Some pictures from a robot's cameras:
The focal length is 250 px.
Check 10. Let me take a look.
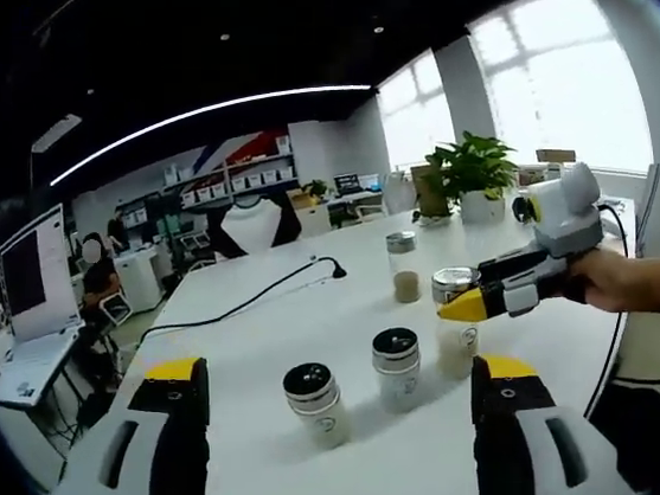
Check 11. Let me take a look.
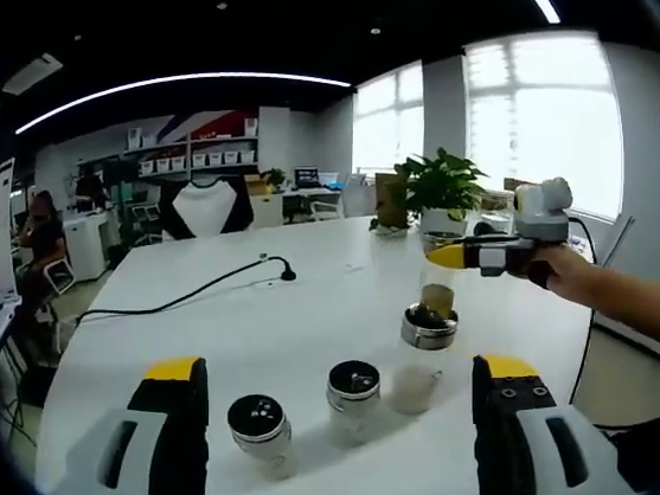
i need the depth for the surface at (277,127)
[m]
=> 4.78 metres
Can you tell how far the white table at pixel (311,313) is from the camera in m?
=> 0.44 metres
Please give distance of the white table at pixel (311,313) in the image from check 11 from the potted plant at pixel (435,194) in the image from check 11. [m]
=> 0.71 metres
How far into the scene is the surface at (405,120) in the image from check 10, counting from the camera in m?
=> 3.42 metres
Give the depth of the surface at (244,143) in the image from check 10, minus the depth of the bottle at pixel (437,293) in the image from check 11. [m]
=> 4.47 metres
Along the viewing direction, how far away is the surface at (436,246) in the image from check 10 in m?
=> 0.70 metres
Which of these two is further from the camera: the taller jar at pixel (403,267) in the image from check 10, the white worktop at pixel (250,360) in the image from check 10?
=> the taller jar
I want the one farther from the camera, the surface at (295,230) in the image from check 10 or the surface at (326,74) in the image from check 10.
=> the surface at (326,74) in the image from check 10
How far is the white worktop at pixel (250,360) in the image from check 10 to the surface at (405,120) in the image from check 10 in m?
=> 3.98 metres
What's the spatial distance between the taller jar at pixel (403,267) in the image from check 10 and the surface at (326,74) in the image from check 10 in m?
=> 4.11 metres
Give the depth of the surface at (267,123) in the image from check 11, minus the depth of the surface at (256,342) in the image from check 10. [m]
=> 4.26 metres
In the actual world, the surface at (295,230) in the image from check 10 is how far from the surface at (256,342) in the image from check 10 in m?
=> 0.89 metres
